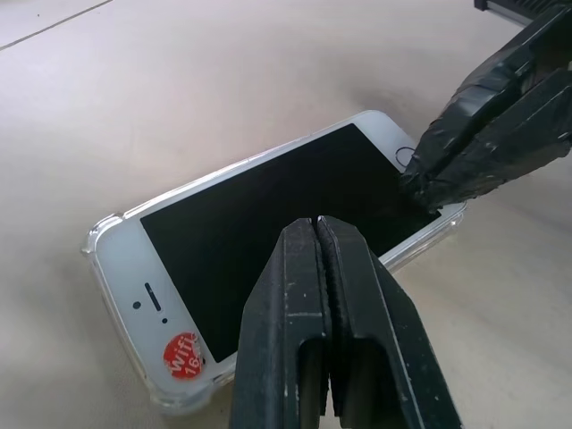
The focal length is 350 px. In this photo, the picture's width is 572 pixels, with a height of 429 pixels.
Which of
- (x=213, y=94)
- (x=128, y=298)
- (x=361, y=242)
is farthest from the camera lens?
(x=213, y=94)

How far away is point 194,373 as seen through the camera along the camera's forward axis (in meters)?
0.092

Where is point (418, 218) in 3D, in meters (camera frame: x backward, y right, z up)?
(-0.124, 0.047, -0.001)

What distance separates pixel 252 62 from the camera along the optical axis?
0.172m

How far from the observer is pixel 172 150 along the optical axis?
0.137 metres

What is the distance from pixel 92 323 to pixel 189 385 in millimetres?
36

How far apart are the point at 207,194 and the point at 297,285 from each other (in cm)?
6.7

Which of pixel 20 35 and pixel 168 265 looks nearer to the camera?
pixel 168 265

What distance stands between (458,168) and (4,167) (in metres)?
0.157

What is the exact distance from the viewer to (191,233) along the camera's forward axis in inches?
4.42

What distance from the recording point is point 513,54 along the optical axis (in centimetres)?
10.3

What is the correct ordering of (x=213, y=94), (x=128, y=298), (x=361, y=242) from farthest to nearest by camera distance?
(x=213, y=94)
(x=128, y=298)
(x=361, y=242)

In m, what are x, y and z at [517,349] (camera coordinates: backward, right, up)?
(-0.111, 0.074, -0.043)

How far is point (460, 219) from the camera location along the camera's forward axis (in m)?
0.131

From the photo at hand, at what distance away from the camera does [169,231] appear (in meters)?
0.112

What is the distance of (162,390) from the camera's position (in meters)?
0.089

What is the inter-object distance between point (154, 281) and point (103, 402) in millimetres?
33

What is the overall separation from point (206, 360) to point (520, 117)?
10.5cm

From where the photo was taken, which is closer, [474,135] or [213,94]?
[474,135]

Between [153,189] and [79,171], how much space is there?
0.098 ft

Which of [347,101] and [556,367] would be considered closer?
[556,367]

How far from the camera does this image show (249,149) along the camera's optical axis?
0.461 feet

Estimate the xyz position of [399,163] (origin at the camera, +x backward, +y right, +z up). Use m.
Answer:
(-0.135, 0.043, 0.020)
